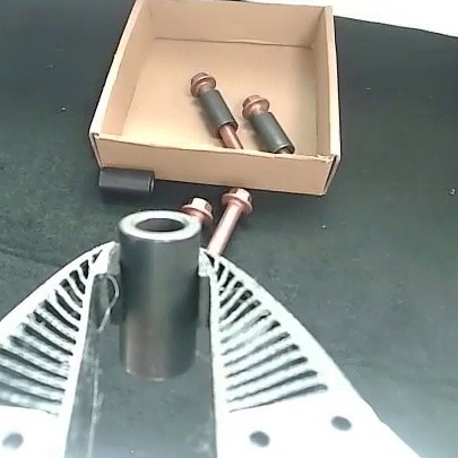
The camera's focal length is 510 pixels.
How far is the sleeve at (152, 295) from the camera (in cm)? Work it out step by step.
True size ≈ 1.9 cm
Edge pixels: (121, 295), (198, 295)
Size in the image = 198 - 121 = 77 px
Depth = focal length × true size / size in the image = 510 × 1.9 / 77 = 12.6 cm
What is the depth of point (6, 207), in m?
0.365
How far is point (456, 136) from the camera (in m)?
0.372
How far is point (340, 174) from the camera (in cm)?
36.0
